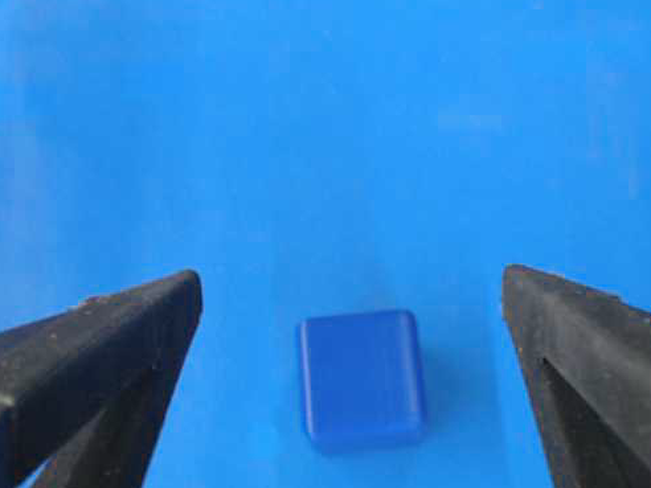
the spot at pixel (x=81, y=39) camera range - 0.371 metres
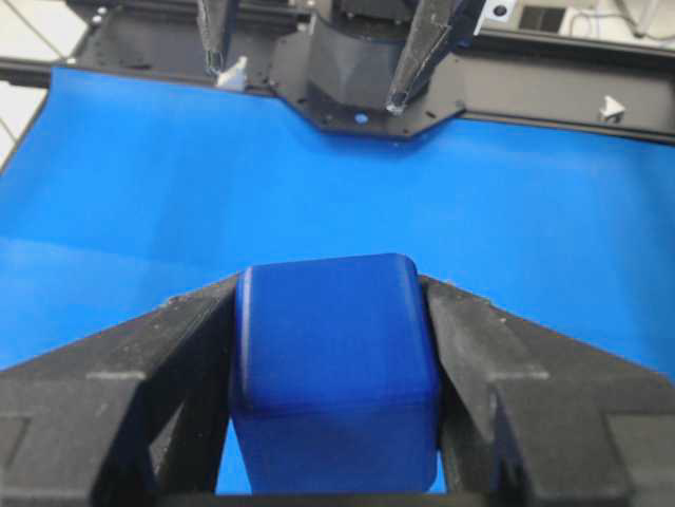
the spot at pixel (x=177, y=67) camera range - 0.720 metres
